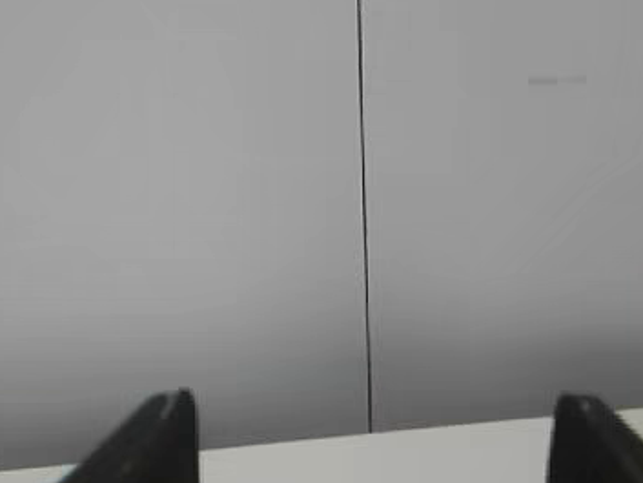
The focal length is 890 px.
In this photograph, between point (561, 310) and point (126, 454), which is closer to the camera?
point (126, 454)

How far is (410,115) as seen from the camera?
600 millimetres

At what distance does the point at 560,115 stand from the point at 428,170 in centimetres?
9.6

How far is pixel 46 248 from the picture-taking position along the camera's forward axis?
0.631m

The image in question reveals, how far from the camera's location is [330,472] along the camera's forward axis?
2.043 feet

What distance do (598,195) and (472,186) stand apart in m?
0.090

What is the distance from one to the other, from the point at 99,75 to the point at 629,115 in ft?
1.166

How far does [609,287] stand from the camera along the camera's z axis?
64.9cm

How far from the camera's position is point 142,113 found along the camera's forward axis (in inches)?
23.52

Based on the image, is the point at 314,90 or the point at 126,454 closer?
the point at 126,454

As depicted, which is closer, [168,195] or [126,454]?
[126,454]

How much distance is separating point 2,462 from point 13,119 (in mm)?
266

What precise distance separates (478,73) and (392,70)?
0.058 metres

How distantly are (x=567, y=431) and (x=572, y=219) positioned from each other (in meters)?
0.545

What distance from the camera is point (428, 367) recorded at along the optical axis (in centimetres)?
67.1

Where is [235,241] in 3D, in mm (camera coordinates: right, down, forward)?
(-60, 0, 632)

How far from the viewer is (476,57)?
1.925ft

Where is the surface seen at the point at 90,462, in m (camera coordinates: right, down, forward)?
(-0.025, 0.024, 0.098)

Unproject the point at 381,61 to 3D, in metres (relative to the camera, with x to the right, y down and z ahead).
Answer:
(0.040, -0.119, 0.587)

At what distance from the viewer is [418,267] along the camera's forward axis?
64.2cm

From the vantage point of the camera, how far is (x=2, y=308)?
64.6 cm
